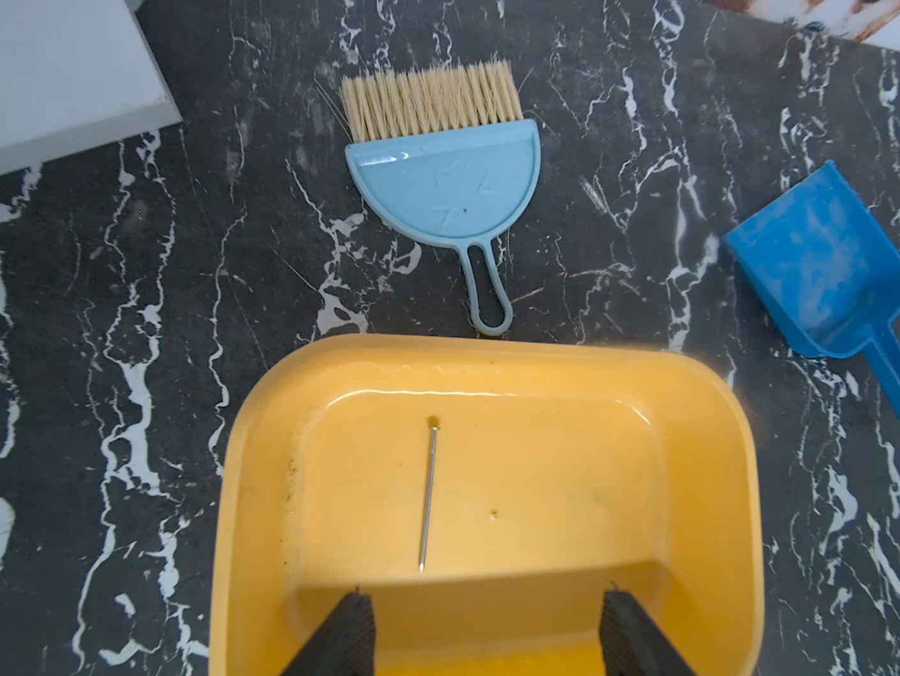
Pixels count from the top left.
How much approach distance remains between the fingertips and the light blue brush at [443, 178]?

Around 212 mm to go.

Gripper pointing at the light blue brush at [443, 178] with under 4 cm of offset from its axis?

No.

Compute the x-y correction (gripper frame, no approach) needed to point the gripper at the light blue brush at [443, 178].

Move 28 mm to the left and 70 mm up.

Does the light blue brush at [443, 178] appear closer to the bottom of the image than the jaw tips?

No.

